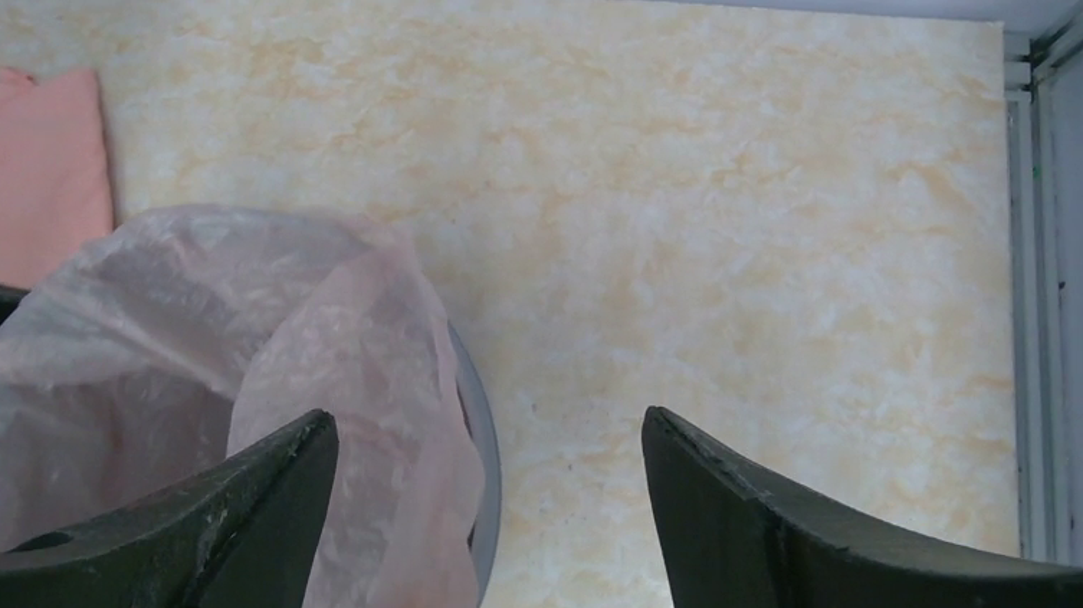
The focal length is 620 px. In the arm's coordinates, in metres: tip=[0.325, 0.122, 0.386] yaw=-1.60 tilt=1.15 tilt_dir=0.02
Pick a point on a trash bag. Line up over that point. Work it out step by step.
Trash bag: at (232, 319)
Spot straight below the gripper: (537, 481)
Error right in the picture ≈ -0.130 m
Error up in the picture ≈ 0.060 m
Picture right, in the arm's axes = (cos(yaw), sin(yaw)) = (cos(-1.60), sin(-1.60)) = (-0.029, -1.000)
Picture up, in the arm's axes = (-sin(yaw), cos(yaw)) = (1.000, -0.029)
Move = error right · picture right + error up · picture up = -0.130 · (-0.029, -1.000) + 0.060 · (1.000, -0.029) = (0.064, 0.128) m
Target = tip + move = (0.325, 0.122) + (0.064, 0.128) = (0.389, 0.250) m
Distance to move = √(0.064² + 0.128²) = 0.143 m
Lined up before the move (within 0.02 m)? 0.143 ≥ 0.02, so no
